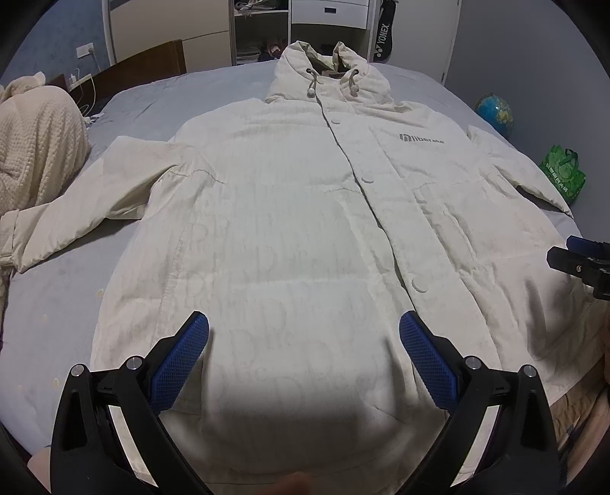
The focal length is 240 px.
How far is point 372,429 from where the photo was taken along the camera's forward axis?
95 mm

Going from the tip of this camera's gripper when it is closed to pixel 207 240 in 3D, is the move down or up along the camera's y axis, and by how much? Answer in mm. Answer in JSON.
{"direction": "up", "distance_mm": 42}

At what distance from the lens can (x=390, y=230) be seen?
20.6 centimetres

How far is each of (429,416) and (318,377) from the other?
0.075m

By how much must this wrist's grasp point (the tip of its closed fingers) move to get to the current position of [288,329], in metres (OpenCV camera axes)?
(-0.009, 0.012, 0.002)

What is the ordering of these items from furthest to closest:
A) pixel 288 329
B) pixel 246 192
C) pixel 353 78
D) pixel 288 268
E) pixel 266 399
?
pixel 353 78 > pixel 246 192 > pixel 288 268 > pixel 288 329 > pixel 266 399

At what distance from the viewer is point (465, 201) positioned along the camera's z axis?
0.771ft

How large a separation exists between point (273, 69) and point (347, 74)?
475 mm

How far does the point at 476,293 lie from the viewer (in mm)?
155

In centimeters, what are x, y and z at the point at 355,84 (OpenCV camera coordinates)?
(10.0, -32.2, 36.2)

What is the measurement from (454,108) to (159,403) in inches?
35.75

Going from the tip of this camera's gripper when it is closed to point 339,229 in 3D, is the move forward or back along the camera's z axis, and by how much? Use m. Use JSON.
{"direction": "forward", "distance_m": 0.068}

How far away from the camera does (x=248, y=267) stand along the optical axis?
16.3 cm

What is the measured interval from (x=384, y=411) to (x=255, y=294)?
0.108 m

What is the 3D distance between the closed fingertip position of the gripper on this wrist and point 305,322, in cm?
1.1

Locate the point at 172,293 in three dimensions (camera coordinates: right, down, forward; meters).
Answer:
(-0.093, 0.031, 0.144)

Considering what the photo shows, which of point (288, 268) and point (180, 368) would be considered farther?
point (288, 268)

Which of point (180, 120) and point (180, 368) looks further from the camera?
point (180, 120)

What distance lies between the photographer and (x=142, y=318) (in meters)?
0.125

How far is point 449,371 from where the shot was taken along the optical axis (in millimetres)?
61

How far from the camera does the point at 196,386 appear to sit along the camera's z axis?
0.109 m

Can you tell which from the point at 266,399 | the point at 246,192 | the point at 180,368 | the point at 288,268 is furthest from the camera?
the point at 246,192

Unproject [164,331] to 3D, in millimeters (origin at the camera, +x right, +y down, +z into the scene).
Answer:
(-89, 52, 124)

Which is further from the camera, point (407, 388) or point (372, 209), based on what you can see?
point (372, 209)

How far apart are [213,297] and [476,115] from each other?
0.963 meters

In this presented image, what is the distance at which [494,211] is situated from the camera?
8.75 inches

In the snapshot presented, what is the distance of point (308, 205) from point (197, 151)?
0.171m
